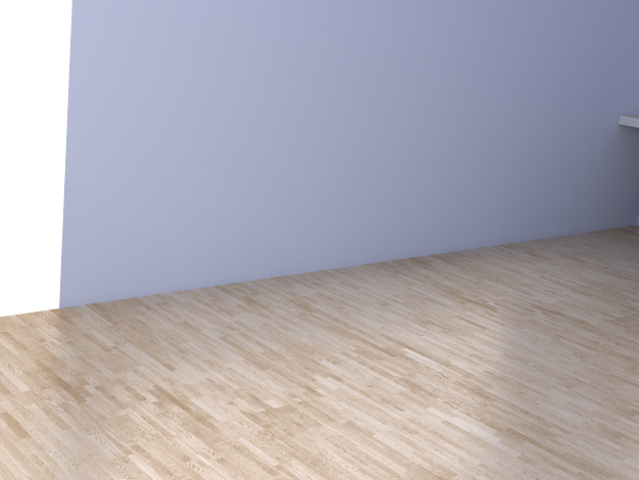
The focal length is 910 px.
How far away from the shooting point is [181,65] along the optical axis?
4016 mm

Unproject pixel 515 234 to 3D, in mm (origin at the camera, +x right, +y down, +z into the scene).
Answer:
(1284, -37, 5889)

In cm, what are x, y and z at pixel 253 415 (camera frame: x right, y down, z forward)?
(-22, 59, 312)

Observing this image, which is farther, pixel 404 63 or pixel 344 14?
pixel 404 63

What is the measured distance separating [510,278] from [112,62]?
2506 millimetres

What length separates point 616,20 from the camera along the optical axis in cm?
602

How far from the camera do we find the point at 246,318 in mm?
4043

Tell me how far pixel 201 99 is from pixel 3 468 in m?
1.99

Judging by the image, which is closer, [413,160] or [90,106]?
[90,106]

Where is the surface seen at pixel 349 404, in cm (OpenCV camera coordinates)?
(11, 58, 326)

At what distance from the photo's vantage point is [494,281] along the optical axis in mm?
4973

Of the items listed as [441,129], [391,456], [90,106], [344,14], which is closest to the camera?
[391,456]

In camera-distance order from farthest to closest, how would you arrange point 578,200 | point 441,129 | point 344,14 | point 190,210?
point 578,200 → point 441,129 → point 344,14 → point 190,210

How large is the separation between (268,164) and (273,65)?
49 centimetres

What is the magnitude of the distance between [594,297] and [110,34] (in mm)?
2837

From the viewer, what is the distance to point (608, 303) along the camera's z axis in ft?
15.6

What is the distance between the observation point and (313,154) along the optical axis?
464 centimetres

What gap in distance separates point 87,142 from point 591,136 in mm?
3701

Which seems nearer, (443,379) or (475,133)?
(443,379)

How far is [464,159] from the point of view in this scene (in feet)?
17.7

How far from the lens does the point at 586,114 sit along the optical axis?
6065mm

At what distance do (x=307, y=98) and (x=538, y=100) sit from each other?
189 cm

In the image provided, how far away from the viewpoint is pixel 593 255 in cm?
575
